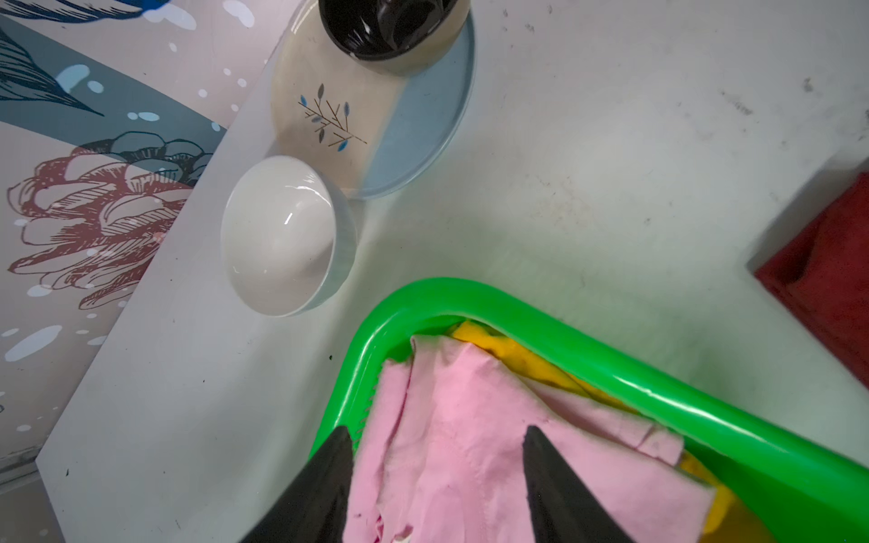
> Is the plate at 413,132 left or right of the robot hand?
left
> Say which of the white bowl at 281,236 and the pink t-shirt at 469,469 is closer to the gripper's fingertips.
The pink t-shirt sits closer.
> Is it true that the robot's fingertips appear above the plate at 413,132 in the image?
No.
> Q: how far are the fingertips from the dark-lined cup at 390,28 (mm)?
roughly 279 mm
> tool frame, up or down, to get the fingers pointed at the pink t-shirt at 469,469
Move down.
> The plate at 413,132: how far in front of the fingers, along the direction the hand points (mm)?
225 mm.
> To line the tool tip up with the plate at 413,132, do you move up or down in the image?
Nudge it up.
